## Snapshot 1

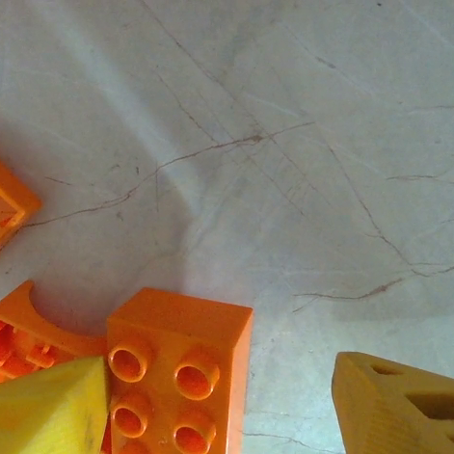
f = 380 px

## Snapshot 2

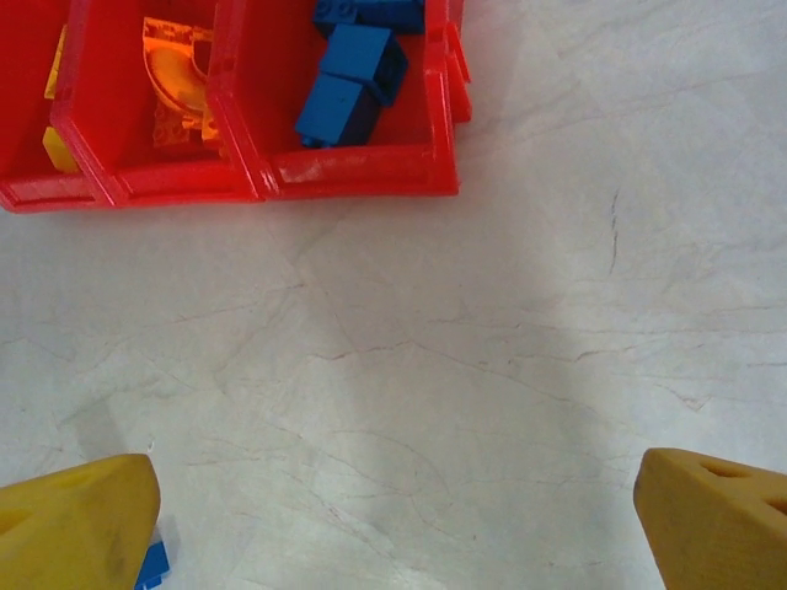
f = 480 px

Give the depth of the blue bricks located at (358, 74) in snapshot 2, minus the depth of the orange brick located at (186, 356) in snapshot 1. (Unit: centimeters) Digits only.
18.9
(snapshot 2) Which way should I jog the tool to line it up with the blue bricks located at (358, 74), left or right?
left
